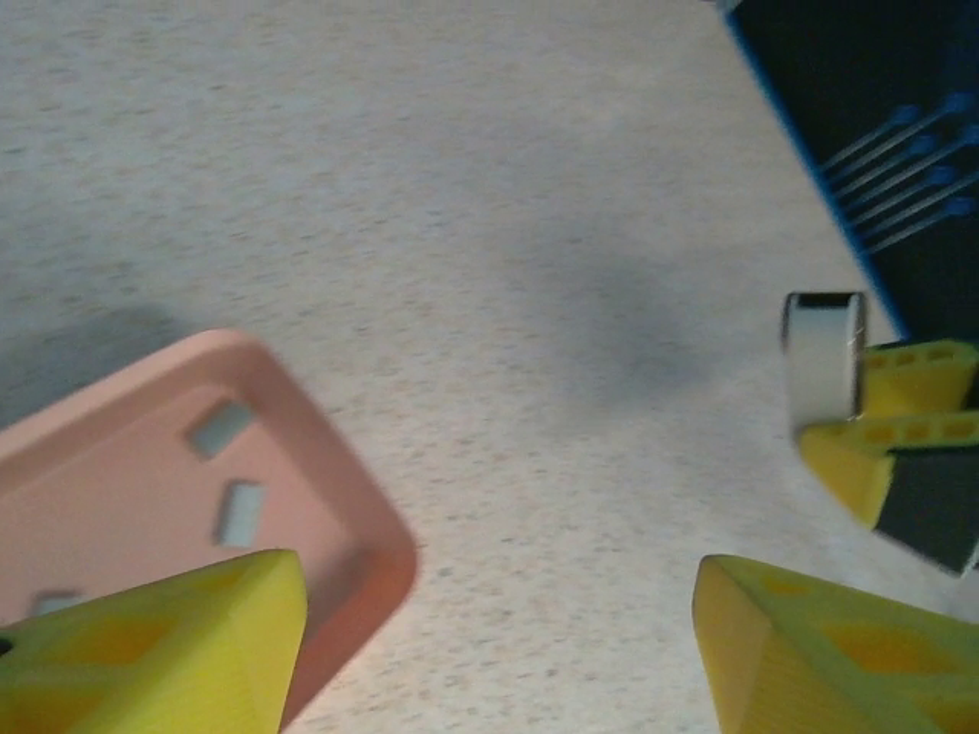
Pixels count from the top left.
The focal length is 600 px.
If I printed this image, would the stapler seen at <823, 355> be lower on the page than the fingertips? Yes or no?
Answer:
No.
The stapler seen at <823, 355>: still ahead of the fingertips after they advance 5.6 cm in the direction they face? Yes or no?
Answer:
yes
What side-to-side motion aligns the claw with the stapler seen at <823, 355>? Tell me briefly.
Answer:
Estimate: 12 cm to the right.
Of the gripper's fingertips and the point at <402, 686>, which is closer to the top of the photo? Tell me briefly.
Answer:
The gripper's fingertips are closer to the top edge than the point at <402, 686>.
